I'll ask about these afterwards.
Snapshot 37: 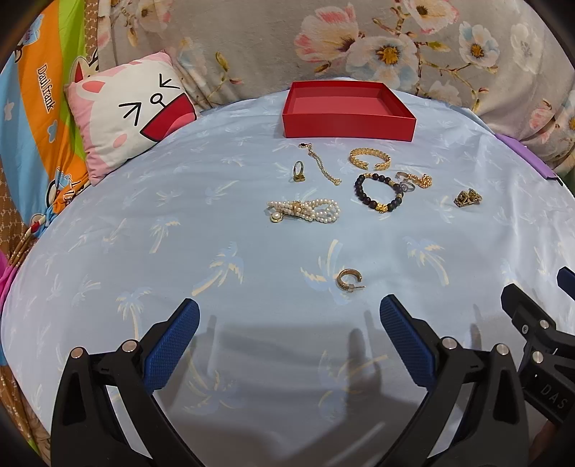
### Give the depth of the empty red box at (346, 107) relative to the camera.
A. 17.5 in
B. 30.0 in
A

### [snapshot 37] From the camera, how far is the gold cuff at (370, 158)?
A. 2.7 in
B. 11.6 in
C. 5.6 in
B

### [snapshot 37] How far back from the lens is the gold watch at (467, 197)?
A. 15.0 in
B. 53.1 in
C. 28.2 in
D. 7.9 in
D

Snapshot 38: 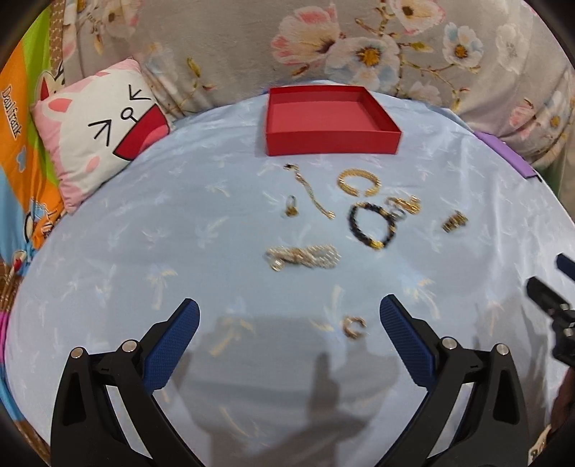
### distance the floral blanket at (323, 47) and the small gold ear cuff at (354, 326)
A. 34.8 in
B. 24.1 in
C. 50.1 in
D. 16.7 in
B

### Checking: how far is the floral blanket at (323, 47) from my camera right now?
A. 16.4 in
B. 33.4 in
A

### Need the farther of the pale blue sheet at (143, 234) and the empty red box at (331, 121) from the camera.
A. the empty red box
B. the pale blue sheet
A

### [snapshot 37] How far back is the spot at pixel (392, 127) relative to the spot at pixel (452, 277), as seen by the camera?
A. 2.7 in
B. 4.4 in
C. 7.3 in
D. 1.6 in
C

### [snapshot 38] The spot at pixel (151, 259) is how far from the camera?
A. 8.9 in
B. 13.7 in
A

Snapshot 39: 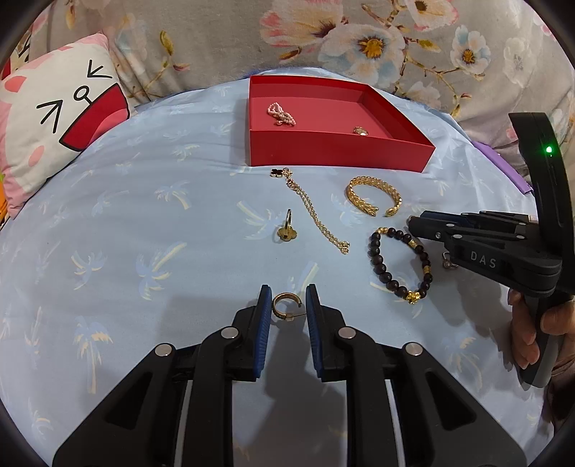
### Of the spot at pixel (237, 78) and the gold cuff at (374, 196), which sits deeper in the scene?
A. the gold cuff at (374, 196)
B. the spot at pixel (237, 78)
B

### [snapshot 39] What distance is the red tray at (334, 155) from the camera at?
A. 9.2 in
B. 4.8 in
A

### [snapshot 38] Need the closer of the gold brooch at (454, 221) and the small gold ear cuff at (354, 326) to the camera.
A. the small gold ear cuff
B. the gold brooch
A

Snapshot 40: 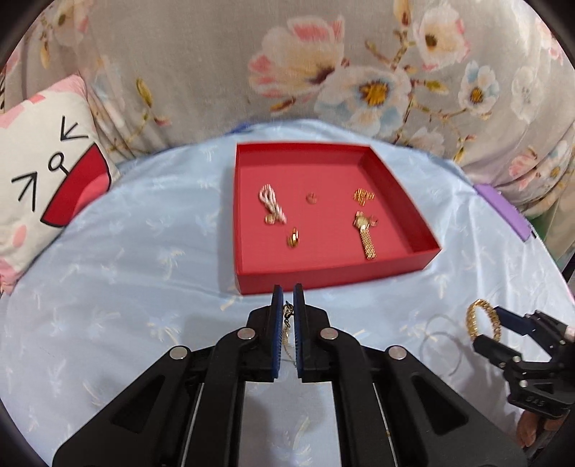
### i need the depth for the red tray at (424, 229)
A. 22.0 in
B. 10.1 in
B

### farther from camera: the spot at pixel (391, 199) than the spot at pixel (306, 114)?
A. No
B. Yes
A

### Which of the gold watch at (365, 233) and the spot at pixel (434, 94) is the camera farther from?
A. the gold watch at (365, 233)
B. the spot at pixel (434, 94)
B

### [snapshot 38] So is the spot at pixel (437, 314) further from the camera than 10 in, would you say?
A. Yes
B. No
B

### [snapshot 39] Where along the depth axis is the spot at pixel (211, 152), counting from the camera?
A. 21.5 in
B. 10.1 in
B

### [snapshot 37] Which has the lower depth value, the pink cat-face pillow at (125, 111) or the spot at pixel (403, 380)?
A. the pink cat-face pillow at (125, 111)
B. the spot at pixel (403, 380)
B

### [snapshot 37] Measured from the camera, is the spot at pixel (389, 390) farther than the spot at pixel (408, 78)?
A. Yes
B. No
B

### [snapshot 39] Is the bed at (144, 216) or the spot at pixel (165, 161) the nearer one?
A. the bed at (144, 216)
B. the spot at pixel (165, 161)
A

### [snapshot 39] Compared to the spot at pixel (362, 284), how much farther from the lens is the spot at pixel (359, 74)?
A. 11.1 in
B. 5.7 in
A

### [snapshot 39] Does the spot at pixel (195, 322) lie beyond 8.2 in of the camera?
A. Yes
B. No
B

